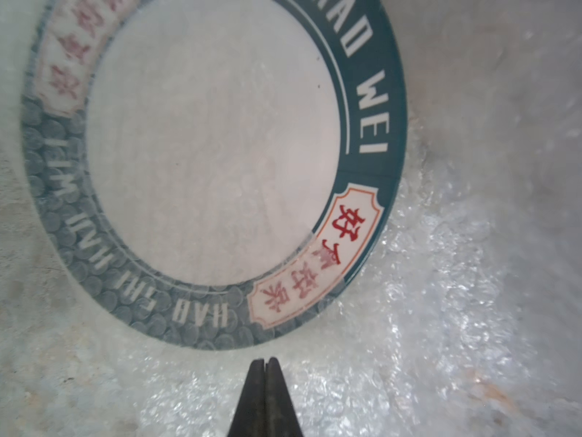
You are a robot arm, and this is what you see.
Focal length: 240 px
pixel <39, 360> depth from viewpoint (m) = 0.140
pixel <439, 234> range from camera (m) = 0.109
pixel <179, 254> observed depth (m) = 0.122
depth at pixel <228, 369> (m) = 0.127
